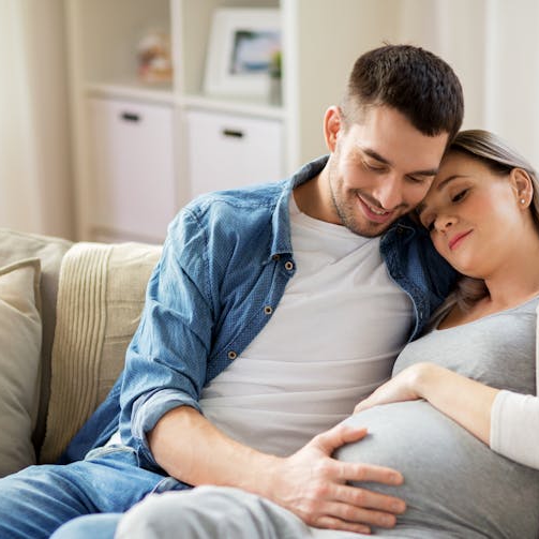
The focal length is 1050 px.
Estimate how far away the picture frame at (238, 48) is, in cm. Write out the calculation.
Edge pixels: (242, 7), (242, 97)
Physical span: about 30.7 cm
Span in the image = 97 - 7 = 90 px
Distance = focal length * physical span / span in the image = 1050 * 30.7 / 90 = 358.2 cm
